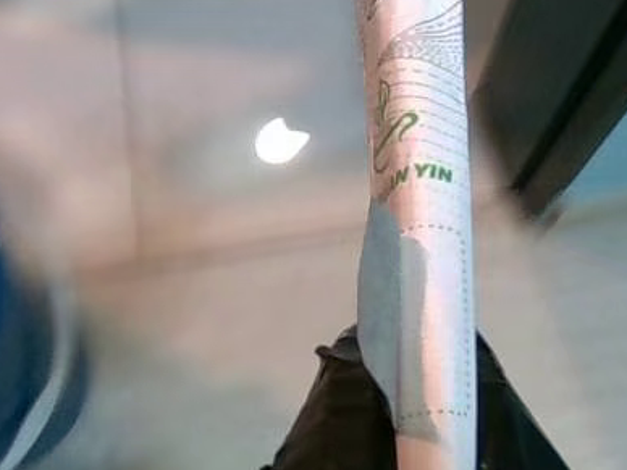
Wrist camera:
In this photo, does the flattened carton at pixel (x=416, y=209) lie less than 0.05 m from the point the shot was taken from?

No

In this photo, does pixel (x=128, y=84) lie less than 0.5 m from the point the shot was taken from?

No

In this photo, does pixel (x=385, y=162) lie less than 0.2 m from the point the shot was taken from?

Yes

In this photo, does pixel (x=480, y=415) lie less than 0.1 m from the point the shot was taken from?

Yes

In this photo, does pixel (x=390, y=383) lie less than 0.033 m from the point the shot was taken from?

No

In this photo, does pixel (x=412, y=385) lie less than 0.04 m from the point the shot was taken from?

No

